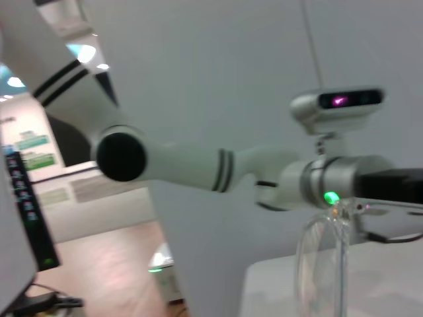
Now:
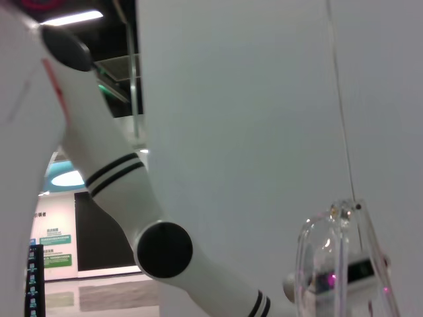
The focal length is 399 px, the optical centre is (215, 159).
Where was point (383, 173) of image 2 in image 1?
[345, 27]
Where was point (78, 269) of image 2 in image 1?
[64, 166]
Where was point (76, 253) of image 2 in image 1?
[58, 151]
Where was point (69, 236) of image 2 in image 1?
[45, 136]
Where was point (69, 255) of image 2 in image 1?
[51, 155]
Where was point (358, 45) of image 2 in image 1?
out of view
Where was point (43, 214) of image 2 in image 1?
[11, 118]
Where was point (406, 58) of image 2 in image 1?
out of view
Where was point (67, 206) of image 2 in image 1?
[35, 107]
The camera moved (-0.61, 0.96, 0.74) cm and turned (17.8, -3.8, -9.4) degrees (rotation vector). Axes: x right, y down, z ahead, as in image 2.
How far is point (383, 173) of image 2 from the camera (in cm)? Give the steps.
In image 1: (345, 27)
Lens distortion: small
With the camera's turn undone = (345, 27) rotated by (-17.8, 3.8, 9.4) degrees = (378, 178)
Disparity in x = 378 − 383 = -5 px, too small to triangulate
Depth ≈ 70.0 cm
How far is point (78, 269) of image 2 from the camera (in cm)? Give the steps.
In image 1: (64, 166)
Lens distortion: small
With the camera's turn undone = (64, 166) rotated by (-17.8, 3.8, 9.4) degrees = (78, 269)
Disparity in x = 78 − 78 = 0 px, too small to triangulate
Depth ≈ 714.3 cm
